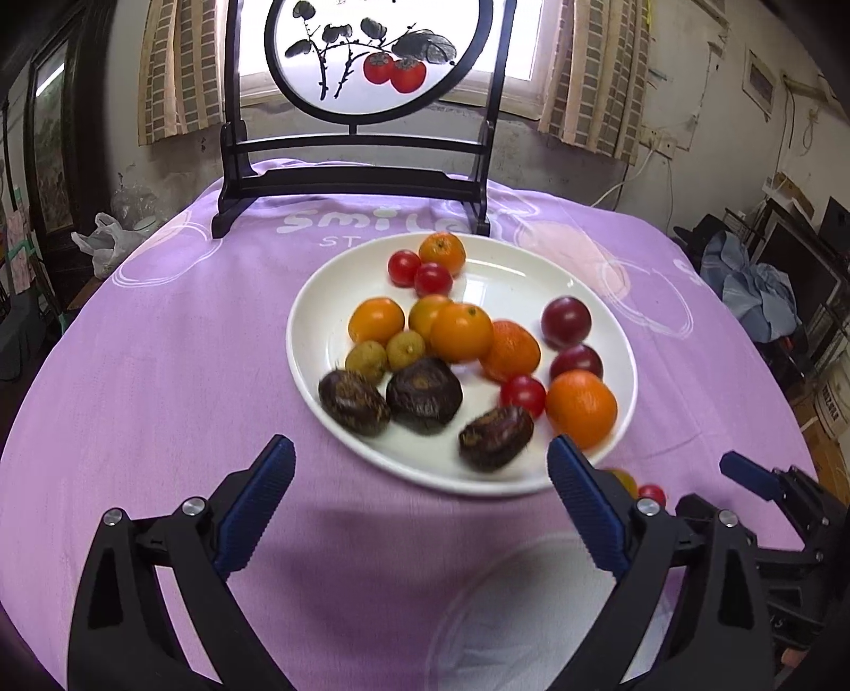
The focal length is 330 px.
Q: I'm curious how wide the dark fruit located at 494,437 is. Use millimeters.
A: 39
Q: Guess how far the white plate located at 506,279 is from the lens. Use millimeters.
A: 305
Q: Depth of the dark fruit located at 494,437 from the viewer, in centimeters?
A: 15.1
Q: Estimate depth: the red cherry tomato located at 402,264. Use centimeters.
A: 27.2
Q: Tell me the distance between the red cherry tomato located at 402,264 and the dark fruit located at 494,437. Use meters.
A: 0.175
